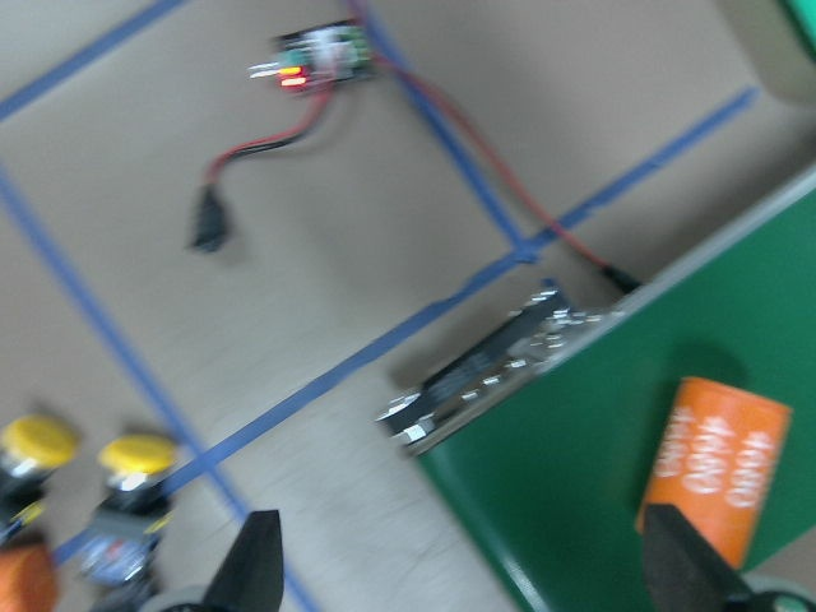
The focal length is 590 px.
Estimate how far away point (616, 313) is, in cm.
30.4
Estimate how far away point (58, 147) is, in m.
0.35
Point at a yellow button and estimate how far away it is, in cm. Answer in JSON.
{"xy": [41, 439], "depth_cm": 33.0}
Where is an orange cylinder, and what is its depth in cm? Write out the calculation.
Pixel: (723, 436)
Edges: (658, 452), (767, 488)
Size in the image = sqrt((767 - 658)^2 + (488 - 452)^2) = 115 px
True size: about 5.6 cm
Depth = focal length * true size / size in the image = 590 * 5.6 / 115 = 28.7 cm
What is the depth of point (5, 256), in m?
0.35
